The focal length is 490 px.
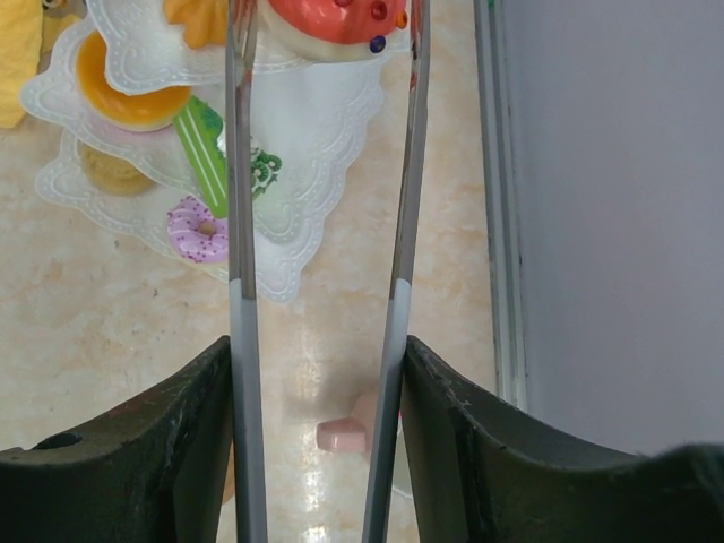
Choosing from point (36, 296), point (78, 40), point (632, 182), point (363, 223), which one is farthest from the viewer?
point (363, 223)

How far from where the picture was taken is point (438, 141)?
0.540m

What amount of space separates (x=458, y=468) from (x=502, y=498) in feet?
0.065

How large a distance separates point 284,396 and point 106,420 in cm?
39.3

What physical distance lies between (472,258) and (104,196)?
1.214ft

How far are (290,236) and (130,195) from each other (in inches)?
7.63

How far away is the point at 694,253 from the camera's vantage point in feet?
1.257

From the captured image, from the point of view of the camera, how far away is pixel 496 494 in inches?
2.52

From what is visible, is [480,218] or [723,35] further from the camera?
[480,218]

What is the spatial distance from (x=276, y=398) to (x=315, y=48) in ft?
1.095

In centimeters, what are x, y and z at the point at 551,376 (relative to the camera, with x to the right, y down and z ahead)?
(20.5, 11.4, 54.1)

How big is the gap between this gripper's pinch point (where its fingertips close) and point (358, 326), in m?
0.343

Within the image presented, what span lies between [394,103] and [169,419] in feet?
1.637

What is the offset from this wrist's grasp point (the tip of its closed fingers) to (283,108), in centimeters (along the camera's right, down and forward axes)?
(-4.4, -13.8, 19.9)

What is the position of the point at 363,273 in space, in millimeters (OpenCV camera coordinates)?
(1, 2, 498)

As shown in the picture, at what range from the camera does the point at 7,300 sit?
402mm

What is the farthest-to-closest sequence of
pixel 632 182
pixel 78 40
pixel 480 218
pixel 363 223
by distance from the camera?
pixel 480 218, pixel 363 223, pixel 632 182, pixel 78 40

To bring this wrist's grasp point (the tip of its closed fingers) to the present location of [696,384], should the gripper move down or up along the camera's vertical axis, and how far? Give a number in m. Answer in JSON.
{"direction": "down", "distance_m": 0.063}

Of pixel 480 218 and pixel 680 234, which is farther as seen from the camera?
pixel 480 218

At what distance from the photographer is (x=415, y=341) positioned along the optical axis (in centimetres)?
13.4

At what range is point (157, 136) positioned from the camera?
32.2 centimetres

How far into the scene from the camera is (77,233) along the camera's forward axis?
0.425 m

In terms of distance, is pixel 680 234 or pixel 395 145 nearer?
pixel 680 234

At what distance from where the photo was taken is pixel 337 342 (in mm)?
482

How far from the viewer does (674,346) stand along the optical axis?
39.8 centimetres

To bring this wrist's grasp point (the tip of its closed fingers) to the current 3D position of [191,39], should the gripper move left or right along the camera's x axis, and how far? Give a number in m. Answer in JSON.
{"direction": "left", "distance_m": 0.062}

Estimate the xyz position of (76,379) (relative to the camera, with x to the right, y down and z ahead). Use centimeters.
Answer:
(-25.0, 9.5, 41.1)
